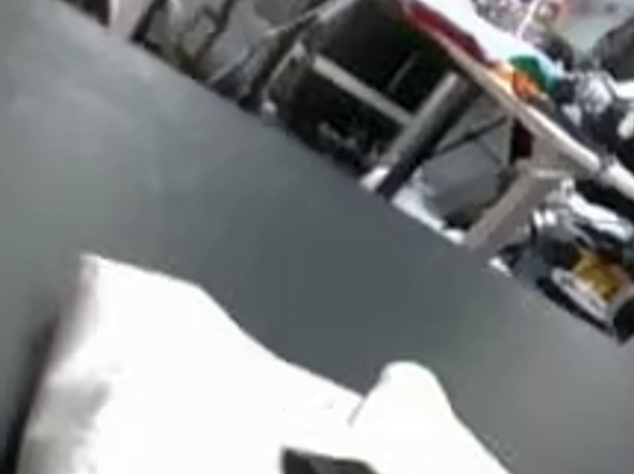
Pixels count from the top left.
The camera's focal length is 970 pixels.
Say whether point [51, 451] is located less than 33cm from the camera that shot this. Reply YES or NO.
YES

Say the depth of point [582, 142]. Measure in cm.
191cm

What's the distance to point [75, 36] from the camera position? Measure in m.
0.52m

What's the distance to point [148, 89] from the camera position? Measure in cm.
53cm

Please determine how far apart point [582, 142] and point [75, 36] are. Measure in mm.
1512mm

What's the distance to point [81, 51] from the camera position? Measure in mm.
508mm

